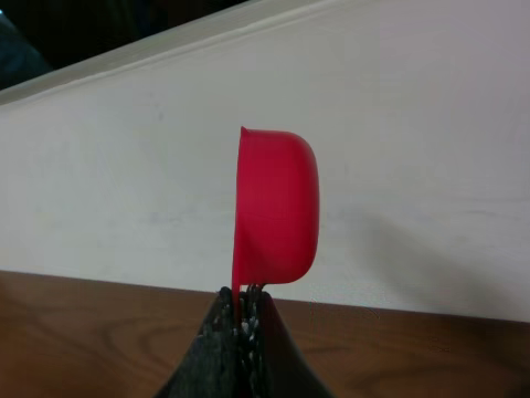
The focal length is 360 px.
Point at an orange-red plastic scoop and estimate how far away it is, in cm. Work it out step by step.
Pixel: (276, 232)
Edge pixels: (273, 283), (281, 131)
Size in pixels = √((281 - 273)² + (283 - 131)²) = 152 px
Real size ≈ 4.3 cm
Depth = focal length × real size / size in pixels = 360 × 4.3 / 152 = 10.2 cm
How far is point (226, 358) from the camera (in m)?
0.068
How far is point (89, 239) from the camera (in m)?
0.648
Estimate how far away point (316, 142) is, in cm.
37.0
